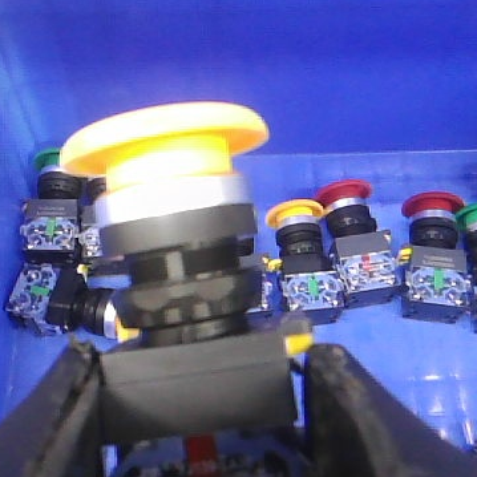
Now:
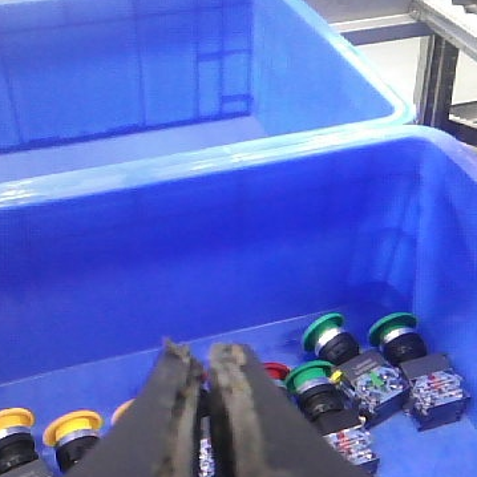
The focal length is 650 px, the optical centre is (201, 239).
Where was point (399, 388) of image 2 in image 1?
out of view
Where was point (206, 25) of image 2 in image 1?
out of view
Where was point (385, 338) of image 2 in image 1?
out of view
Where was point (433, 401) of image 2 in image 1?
out of view
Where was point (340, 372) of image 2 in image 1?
out of view
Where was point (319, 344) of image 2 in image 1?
out of view
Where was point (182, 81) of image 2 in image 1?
out of view
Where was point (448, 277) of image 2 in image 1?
out of view
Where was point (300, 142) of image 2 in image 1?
out of view
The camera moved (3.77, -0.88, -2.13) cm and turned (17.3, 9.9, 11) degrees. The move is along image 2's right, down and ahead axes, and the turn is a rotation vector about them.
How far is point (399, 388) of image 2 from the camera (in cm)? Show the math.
Same point in image 1: out of view, so can't triangulate
Depth by eye ≈ 43.9 cm
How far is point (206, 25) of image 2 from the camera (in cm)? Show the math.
Same point in image 1: out of view, so can't triangulate
Depth by eye ≈ 69.1 cm
